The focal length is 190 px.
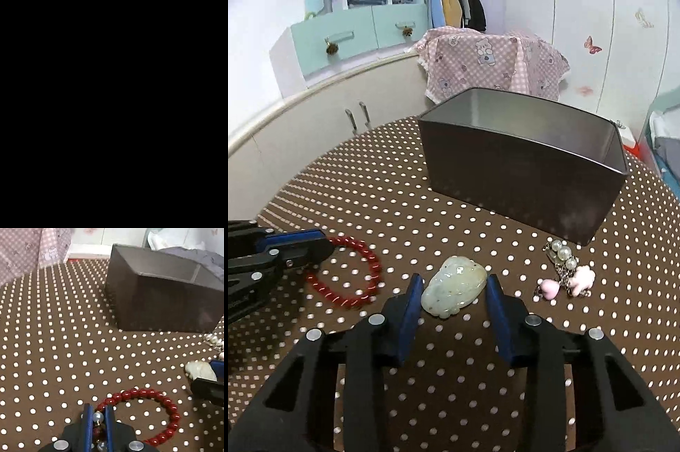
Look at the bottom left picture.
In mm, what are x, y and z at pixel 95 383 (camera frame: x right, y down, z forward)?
(-13, 35, 148)

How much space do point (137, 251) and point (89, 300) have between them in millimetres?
93

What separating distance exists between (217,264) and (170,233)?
1.734 ft

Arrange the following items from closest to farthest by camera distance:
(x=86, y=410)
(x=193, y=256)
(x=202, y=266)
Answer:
(x=86, y=410) < (x=202, y=266) < (x=193, y=256)

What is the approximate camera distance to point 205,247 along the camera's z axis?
163.1cm

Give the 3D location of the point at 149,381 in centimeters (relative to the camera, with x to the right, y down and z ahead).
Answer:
(3.4, 3.6, 16.0)

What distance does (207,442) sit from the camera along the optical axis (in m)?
0.12

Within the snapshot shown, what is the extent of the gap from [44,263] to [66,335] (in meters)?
0.76

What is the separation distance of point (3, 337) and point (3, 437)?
0.10 m

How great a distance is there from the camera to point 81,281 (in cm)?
27.0

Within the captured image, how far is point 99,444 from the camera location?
10.7cm

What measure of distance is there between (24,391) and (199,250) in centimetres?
172.4

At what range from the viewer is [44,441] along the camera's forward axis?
10.5cm

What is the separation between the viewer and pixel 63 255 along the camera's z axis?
3.854 feet

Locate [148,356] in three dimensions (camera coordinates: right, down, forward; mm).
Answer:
(36, 16, 182)

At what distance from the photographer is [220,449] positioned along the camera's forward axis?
0.393ft

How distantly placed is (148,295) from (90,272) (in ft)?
0.51

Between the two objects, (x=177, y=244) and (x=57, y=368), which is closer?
(x=57, y=368)

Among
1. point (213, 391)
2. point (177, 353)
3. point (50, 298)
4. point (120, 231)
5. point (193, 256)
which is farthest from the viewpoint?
point (120, 231)

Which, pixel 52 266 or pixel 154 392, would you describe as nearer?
pixel 154 392

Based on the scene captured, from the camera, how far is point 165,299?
0.18 m

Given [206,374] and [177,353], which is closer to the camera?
[206,374]

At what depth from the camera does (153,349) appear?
0.19 metres
